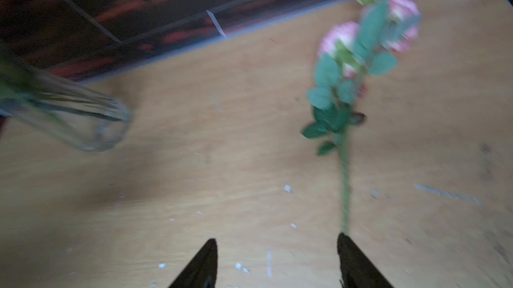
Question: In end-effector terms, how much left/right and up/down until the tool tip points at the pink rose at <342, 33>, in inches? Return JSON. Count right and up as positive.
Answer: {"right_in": 3.8, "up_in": 3.7}

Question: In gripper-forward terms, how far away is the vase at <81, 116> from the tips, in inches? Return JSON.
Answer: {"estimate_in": 9.3}

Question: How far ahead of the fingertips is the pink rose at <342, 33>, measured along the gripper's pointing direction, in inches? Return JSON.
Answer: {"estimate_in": 9.6}

